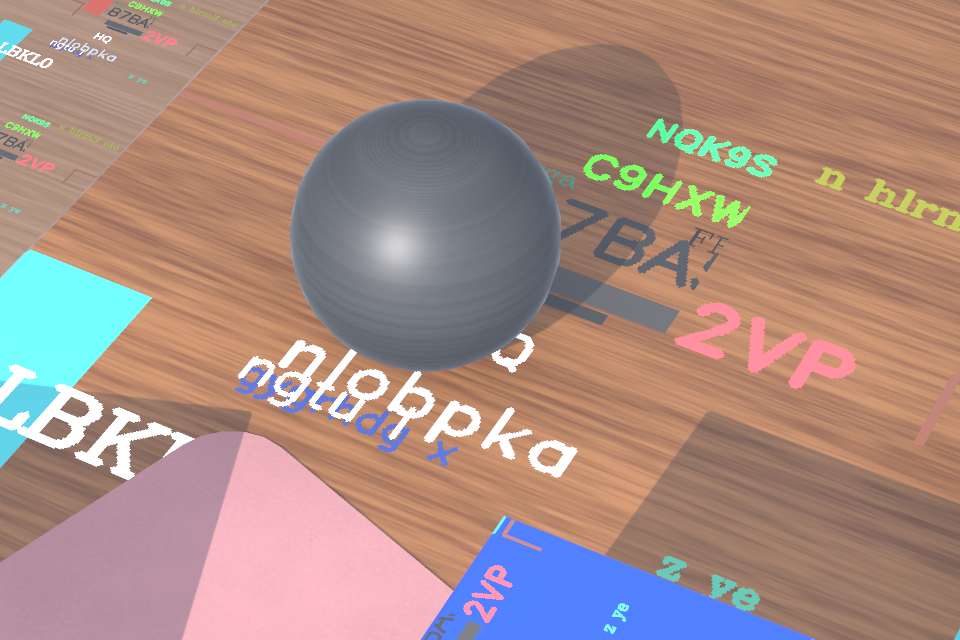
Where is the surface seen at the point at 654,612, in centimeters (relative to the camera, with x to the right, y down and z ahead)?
(2.9, 4.9, 43.9)

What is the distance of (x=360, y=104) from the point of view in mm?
617

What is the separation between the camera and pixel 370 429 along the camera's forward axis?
1.781 ft

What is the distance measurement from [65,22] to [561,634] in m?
1.632

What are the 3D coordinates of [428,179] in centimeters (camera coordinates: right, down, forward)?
(-1.0, -2.8, 51.7)

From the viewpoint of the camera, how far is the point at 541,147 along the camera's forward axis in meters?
0.607

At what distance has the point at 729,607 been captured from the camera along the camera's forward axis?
0.440 meters

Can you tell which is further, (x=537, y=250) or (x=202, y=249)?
(x=202, y=249)

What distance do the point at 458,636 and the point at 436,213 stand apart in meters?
0.110

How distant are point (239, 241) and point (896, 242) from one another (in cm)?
14.8

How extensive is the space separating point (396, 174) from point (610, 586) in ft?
0.370

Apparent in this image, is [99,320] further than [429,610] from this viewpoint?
Yes

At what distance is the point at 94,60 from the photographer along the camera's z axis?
77.76 inches

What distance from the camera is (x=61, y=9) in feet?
6.623

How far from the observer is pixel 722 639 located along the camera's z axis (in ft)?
1.426

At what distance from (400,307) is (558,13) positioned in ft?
0.484

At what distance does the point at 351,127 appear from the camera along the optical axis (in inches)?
21.01

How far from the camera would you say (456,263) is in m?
0.517

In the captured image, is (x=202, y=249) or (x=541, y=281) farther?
(x=202, y=249)

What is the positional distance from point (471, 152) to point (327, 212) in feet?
0.103

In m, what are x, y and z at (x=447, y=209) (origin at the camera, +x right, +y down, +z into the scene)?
(-0.006, -0.022, 0.516)
